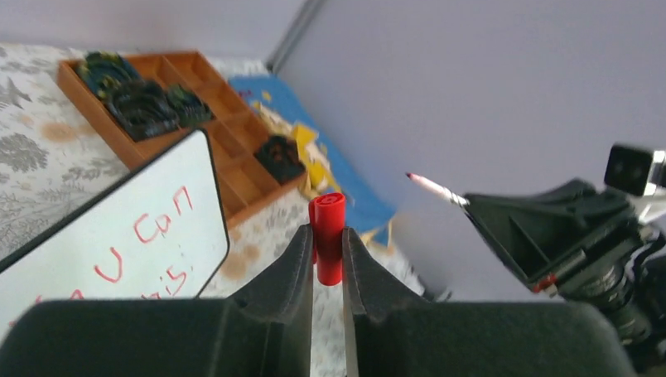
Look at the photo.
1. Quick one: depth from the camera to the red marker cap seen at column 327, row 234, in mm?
about 143 millimeters
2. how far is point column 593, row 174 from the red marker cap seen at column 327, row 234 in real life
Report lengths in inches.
about 26.2 inches
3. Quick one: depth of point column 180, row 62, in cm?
about 69.9 centimeters
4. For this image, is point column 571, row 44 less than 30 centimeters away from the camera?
nope
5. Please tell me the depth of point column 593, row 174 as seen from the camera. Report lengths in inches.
about 24.4 inches
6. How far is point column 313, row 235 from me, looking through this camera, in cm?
about 13.9 centimeters
